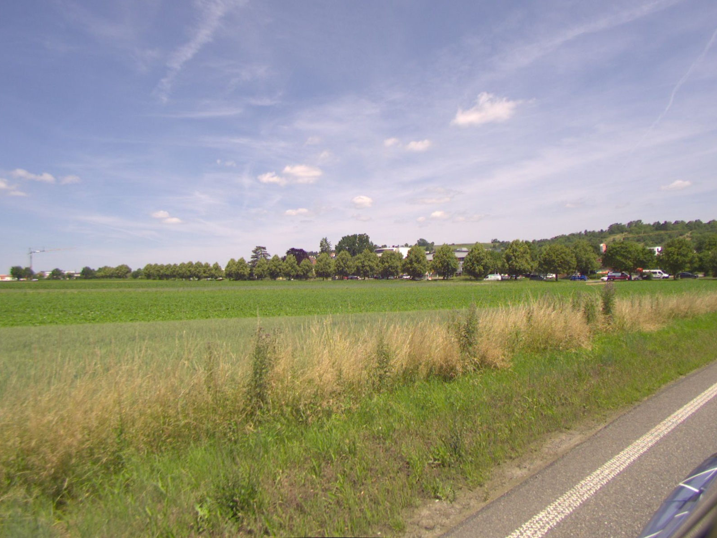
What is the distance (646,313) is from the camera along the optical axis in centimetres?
1157

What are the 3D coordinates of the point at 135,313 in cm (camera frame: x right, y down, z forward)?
(-1144, 221, 2218)

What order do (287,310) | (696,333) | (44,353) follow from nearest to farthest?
(44,353) → (696,333) → (287,310)

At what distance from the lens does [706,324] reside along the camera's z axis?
36.5 feet

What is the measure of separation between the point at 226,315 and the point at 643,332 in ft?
60.8

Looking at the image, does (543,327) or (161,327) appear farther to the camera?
(161,327)

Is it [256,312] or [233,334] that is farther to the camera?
[256,312]

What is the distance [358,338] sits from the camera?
11.5 m

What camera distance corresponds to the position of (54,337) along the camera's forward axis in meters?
12.6

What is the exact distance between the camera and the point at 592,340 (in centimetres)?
847

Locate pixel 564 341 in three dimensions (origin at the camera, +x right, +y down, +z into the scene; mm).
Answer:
(3444, 1171, 7657)

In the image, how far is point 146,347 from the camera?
10164 mm

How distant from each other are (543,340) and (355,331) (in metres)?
6.27

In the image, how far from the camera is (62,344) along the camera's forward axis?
10893 mm

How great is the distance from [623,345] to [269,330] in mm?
9836

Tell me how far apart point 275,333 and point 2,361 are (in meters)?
6.43

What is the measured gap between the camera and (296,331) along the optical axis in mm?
13219

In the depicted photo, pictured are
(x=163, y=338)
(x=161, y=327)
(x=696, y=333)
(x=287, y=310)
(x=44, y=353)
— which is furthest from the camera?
(x=287, y=310)

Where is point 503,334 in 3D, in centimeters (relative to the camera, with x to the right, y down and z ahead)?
(235, 102, 740)

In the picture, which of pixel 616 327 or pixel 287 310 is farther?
pixel 287 310

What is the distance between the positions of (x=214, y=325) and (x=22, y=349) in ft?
19.5

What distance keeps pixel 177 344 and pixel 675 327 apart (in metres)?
11.4

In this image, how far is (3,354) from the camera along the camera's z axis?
9513mm
